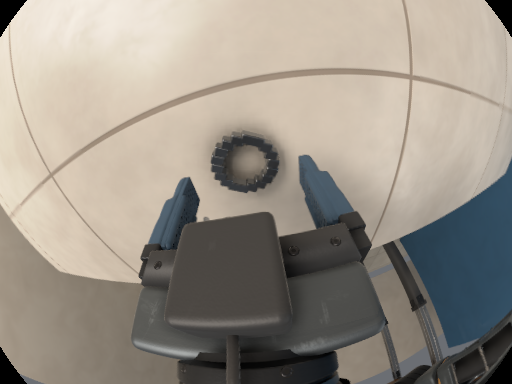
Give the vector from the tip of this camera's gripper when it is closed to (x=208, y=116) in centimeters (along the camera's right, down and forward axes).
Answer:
(-4.0, -6.7, 1.4)

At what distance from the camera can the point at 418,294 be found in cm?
42.5

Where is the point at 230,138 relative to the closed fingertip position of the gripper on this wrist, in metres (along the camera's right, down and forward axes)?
(-0.016, -0.041, 0.012)

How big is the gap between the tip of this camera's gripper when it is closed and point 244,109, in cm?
7.4

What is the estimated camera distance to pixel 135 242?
29.3 centimetres

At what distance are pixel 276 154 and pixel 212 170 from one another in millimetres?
70

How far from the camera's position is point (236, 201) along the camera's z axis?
245 millimetres

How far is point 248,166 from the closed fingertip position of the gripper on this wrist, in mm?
59

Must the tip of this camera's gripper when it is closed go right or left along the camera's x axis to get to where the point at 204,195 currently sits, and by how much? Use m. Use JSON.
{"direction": "left", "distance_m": 0.060}

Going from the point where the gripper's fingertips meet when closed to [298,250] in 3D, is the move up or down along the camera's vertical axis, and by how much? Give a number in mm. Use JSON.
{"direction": "down", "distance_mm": 34}

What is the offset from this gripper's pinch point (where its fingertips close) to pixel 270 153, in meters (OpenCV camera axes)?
(0.024, -0.028, 0.024)

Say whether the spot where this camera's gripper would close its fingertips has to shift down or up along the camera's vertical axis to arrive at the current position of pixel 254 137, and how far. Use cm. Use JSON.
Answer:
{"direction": "up", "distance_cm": 4.1}

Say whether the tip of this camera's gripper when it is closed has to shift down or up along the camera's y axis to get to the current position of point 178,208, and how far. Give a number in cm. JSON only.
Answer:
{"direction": "down", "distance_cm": 2.3}

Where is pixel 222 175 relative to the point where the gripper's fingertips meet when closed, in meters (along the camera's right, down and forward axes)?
(-0.027, -0.006, 0.036)

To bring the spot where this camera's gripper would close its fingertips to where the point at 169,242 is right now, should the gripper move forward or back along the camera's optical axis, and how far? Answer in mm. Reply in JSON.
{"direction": "back", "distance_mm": 62}

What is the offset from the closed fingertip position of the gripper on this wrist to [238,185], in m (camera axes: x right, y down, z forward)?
(-0.011, 0.004, 0.046)

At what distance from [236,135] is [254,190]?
0.227 ft

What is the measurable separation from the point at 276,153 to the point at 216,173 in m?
0.07

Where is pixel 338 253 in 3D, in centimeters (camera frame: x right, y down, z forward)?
(3.2, 2.4, 6.2)

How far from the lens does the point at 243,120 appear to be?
0.584 feet
